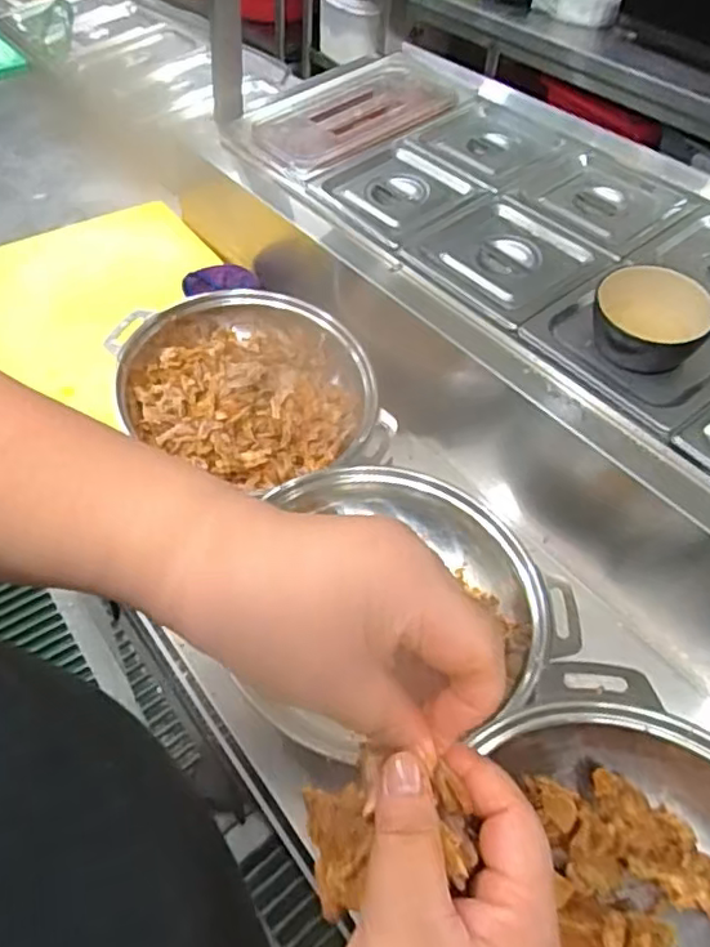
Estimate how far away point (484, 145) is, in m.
0.944
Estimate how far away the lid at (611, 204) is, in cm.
86.5
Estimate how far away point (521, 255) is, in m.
0.788
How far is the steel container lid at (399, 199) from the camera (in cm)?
89.2
